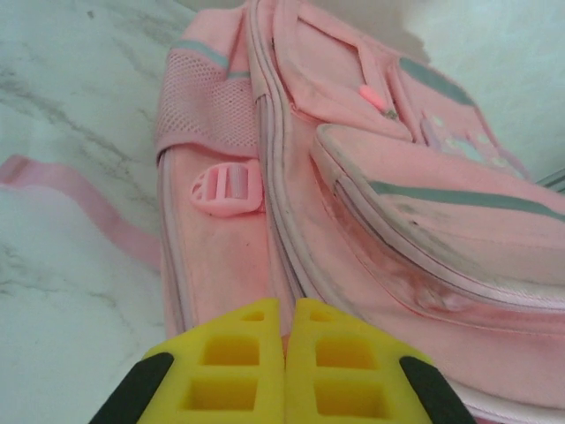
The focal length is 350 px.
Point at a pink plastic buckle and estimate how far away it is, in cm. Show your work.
Location: (226, 190)
Endpoints: (192, 194), (261, 185)
Size in the image = sqrt((261 - 192)**2 + (194 - 185)**2) = 70 px
Actual size ~ 3.5 cm
Depth = focal length * actual size / size in the image = 350 * 3.5 / 70 = 17.5 cm
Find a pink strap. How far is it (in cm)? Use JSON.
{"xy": [20, 172], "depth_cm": 22.2}
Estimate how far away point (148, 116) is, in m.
0.297
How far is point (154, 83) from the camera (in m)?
0.317
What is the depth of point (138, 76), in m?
0.312
